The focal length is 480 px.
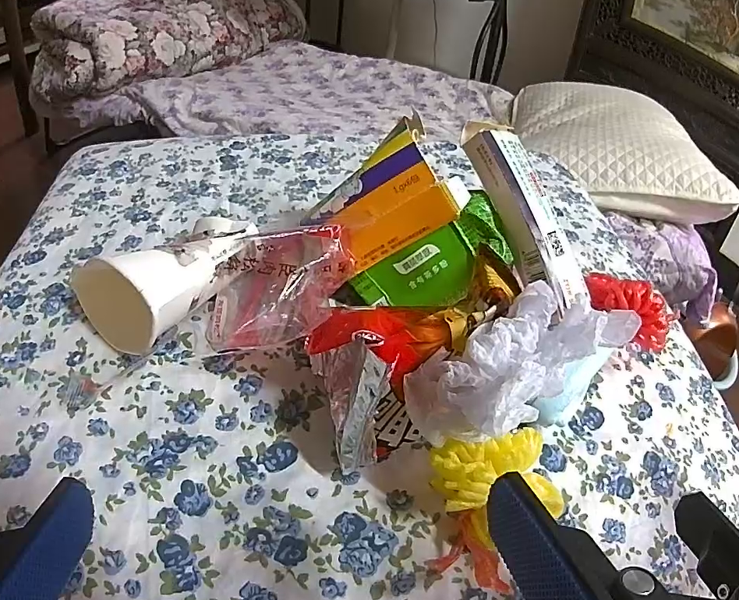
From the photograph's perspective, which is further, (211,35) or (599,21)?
(211,35)

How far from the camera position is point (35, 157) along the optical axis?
1.398m

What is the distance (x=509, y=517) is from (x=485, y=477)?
0.063 m

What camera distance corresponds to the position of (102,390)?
0.203 metres

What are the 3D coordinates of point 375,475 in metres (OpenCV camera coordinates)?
(0.004, 0.075, 0.196)

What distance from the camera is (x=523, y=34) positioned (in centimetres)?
128.9

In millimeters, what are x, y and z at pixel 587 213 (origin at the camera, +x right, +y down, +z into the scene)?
(200, -81, 402)

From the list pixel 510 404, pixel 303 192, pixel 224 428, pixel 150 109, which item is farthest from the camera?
pixel 150 109

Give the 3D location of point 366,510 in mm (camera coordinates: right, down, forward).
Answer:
(1, 85, 184)

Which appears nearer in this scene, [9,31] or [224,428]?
[224,428]

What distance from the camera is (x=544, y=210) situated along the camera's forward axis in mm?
240

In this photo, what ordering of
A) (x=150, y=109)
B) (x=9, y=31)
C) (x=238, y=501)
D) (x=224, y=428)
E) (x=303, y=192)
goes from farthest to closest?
1. (x=9, y=31)
2. (x=150, y=109)
3. (x=303, y=192)
4. (x=224, y=428)
5. (x=238, y=501)

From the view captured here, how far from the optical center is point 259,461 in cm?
19.2

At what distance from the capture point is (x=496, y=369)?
0.155m

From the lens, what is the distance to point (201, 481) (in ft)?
0.589

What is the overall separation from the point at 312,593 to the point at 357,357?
0.302 ft

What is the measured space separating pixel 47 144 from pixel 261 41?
85.0cm

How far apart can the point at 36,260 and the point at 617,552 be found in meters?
0.378

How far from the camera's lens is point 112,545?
151 mm

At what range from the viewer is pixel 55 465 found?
6.66 inches

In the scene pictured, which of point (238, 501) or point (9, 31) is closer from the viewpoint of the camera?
point (238, 501)

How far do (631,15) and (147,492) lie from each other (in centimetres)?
142.5

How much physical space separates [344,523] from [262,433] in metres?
0.055
